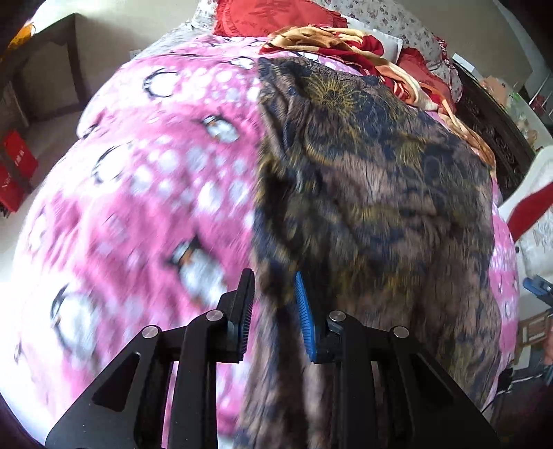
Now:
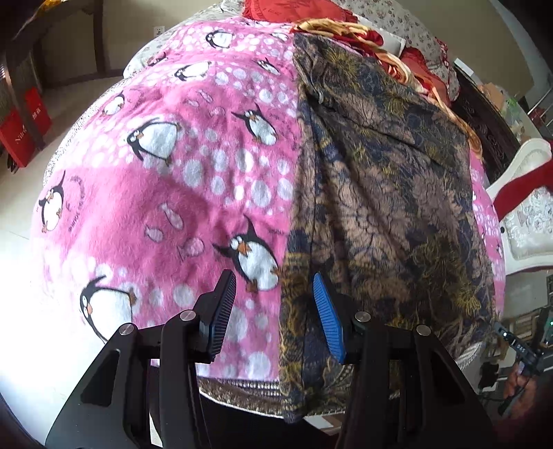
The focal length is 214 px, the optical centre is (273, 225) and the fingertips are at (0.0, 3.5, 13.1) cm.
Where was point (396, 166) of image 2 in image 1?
[408, 265]
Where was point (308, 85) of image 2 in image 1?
[278, 159]
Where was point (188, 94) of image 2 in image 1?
[97, 226]
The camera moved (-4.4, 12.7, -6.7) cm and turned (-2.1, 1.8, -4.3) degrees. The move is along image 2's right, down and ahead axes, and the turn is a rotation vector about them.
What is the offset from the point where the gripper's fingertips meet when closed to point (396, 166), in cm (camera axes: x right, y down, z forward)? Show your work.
Same point in image 1: (408, 265)
Lens distortion: too large to triangulate
Estimated depth ≈ 25.3 cm
Right of the camera ≈ 17.1 cm
Down from the camera ≈ -8.3 cm
Offset = (right, down, depth) - fingertips = (17.1, -8.3, 25.3) - (0.0, 3.5, 13.1) = (17.1, -11.8, 12.2) cm
If I closed now, would that point be between the fingertips? no
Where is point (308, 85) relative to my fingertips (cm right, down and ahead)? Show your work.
Same point in image 1: (278, 159)
Lens distortion: too large to triangulate
Estimated depth ≈ 24.3 cm
Right of the camera ≈ 4.8 cm
Down from the camera ≈ -19.2 cm
Offset = (right, down, depth) - fingertips = (4.8, -19.2, 24.3) - (0.0, 3.5, 13.1) = (4.8, -22.7, 11.2) cm
If I closed now, would that point be between the fingertips? no
